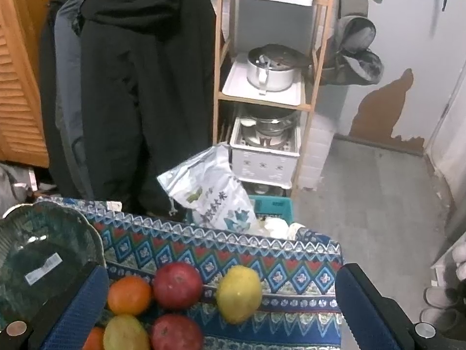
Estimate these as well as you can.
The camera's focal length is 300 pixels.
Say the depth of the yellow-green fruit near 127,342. 332 millimetres
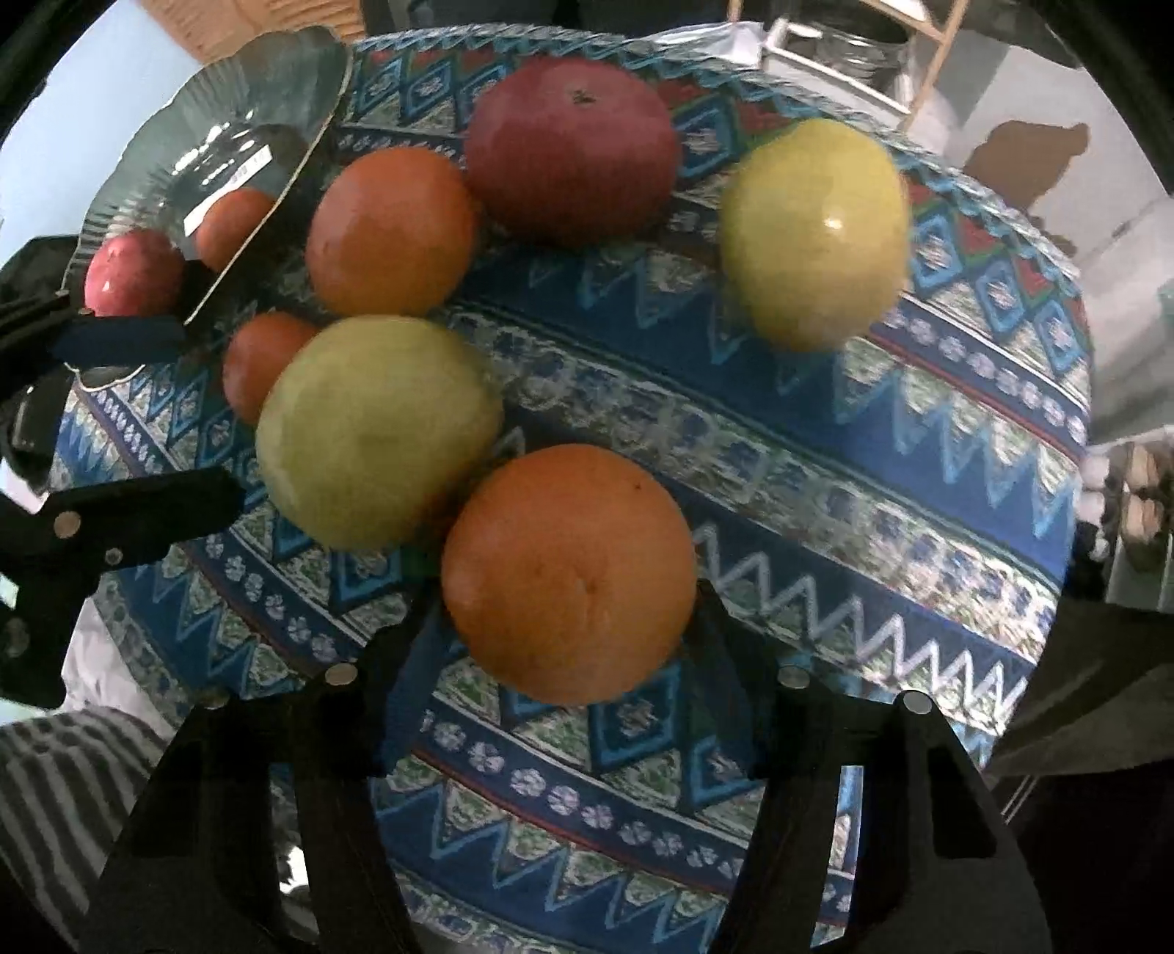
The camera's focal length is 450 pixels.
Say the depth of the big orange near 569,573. 89 millimetres
